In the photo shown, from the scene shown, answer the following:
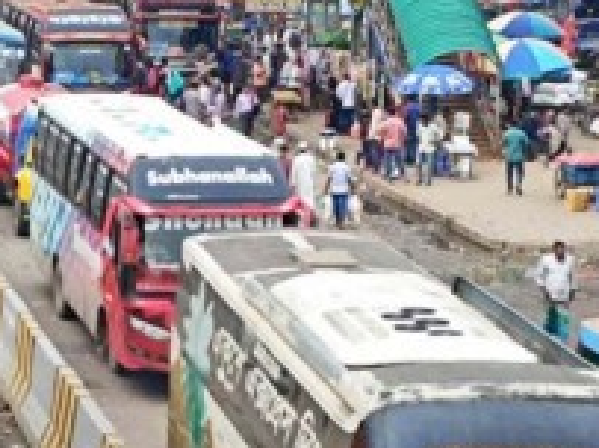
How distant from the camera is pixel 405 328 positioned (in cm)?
1836

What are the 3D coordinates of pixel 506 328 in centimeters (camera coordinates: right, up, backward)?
(145, -74, -1958)

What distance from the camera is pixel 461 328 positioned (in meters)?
18.5

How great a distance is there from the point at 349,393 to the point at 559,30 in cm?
4494

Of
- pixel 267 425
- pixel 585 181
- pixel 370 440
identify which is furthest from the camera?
pixel 585 181

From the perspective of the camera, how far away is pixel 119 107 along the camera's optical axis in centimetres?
3464

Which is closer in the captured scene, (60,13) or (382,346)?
(382,346)

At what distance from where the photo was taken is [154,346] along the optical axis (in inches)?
1157

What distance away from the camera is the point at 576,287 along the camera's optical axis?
123ft

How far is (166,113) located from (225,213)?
512cm

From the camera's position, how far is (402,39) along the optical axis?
174 ft

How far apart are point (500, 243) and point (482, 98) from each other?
1142 cm

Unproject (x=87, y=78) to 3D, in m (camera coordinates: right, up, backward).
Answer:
(-3.93, 2.71, -50.78)

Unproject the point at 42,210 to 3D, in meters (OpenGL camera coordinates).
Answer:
(-3.39, 0.18, -36.25)

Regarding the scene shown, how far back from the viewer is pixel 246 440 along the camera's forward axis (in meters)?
20.1

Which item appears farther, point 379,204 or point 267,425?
point 379,204

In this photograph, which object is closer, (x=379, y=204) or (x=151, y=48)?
(x=379, y=204)

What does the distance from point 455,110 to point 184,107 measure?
217 inches

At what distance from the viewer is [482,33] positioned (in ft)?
172

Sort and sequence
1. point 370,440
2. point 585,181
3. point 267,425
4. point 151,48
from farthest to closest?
point 151,48 → point 585,181 → point 267,425 → point 370,440

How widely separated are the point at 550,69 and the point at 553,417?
37.5 m

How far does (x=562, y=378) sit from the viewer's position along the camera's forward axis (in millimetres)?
16731

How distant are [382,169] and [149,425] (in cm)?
2013
